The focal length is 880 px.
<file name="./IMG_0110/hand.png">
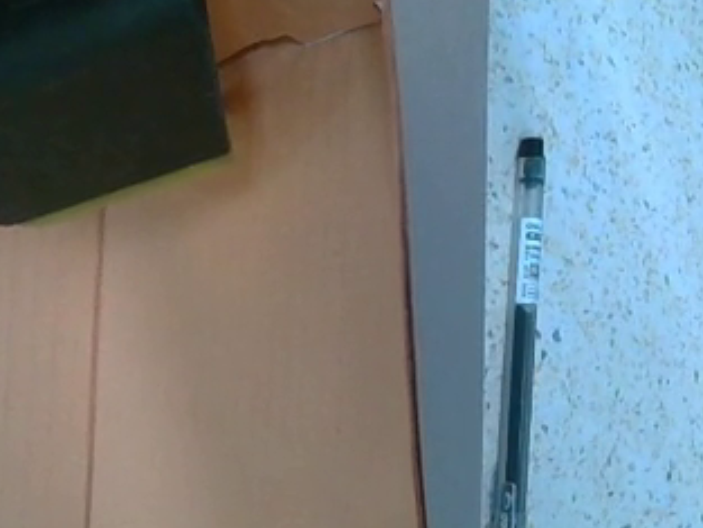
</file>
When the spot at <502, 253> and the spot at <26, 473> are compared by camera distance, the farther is the spot at <502, 253>.
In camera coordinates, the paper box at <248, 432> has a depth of 15.2 cm.
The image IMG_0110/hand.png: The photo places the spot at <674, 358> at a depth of 31.5 cm.
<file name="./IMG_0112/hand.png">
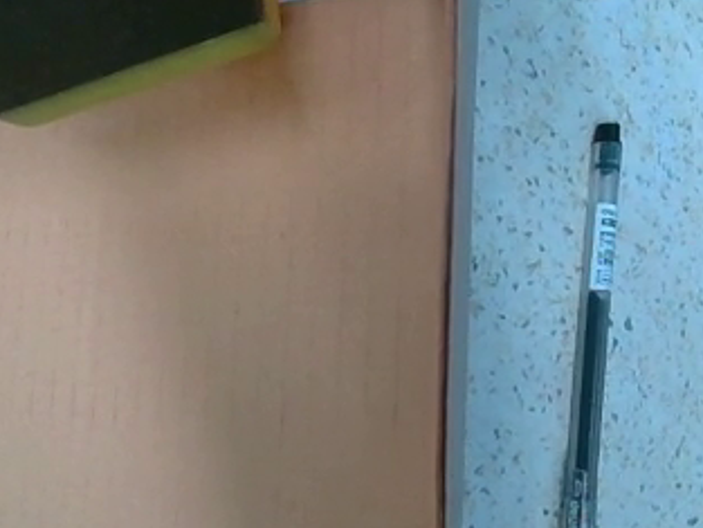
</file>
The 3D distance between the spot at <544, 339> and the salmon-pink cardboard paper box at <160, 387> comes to 13.6 cm.
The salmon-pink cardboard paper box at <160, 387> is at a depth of 14.1 cm.
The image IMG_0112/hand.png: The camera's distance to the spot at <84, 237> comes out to 14.9 cm.
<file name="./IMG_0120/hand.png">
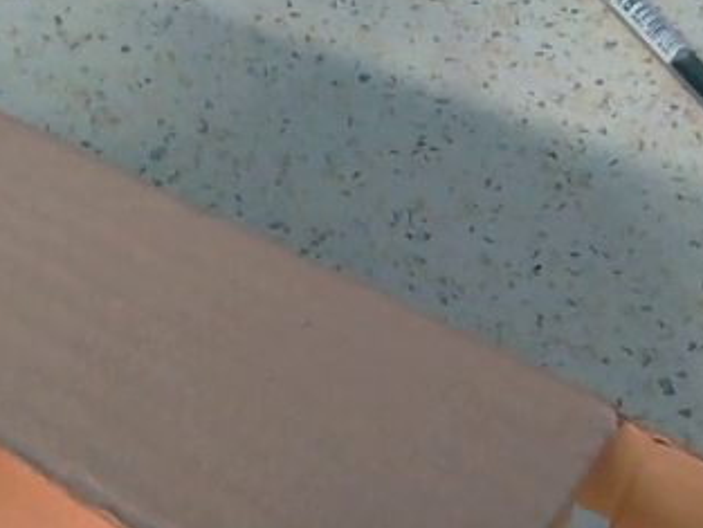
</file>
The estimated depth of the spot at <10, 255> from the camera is 9.7 cm.
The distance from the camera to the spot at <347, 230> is 24.1 cm.
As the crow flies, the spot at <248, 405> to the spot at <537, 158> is 17.5 cm.
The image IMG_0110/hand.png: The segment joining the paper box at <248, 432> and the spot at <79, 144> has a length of 6.0 cm.
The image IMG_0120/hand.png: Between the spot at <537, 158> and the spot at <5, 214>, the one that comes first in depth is the spot at <5, 214>.
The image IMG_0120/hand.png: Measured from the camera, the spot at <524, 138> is 24.4 cm away.
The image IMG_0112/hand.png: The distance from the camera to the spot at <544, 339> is 24.7 cm.
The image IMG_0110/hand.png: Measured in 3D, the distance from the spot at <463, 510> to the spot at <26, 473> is 11.2 cm.
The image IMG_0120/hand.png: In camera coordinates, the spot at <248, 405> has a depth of 8.2 cm.
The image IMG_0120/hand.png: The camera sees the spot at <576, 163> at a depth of 23.9 cm.
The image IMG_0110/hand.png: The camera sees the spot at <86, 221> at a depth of 18.0 cm.
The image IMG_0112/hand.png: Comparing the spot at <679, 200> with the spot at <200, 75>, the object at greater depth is the spot at <679, 200>.
